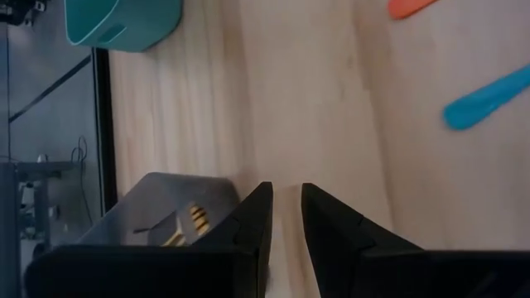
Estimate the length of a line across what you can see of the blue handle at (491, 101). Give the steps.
Physical size ≈ 1.5 cm
Endpoints: (484, 87), (495, 109)
Apparent size = √((495 - 484)² + (109 - 87)²) = 25 px
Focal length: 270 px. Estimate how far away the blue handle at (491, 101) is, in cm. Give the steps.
Distance from the camera = focal length × physical size / apparent size = 270 × 1.5 / 25 = 16.2 cm
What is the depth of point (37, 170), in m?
2.18
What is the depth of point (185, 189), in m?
0.23
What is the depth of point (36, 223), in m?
2.20
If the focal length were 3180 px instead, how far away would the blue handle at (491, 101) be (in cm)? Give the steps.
Distance from the camera = focal length × physical size / apparent size = 3180 × 1.5 / 25 = 190.8 cm
